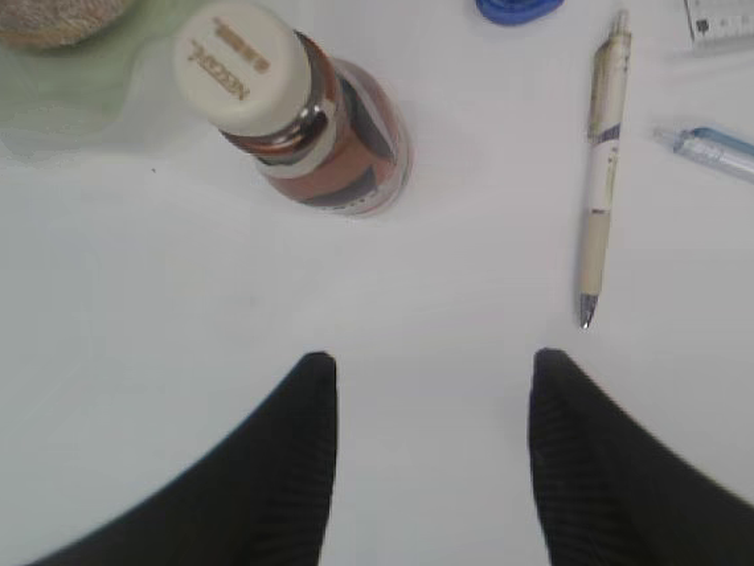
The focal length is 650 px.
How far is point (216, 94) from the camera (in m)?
0.16
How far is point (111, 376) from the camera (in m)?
0.33
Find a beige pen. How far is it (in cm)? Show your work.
Location: (614, 53)
Opposite edges: (582, 326), (617, 16)
Span in pixels = sqrt((617 - 582)^2 + (326 - 16)^2) = 312 px
Actual span ≈ 14.6 cm
Distance = focal length * actual span / span in pixels = 650 * 14.6 / 312 = 30.4 cm
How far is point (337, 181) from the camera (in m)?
0.23
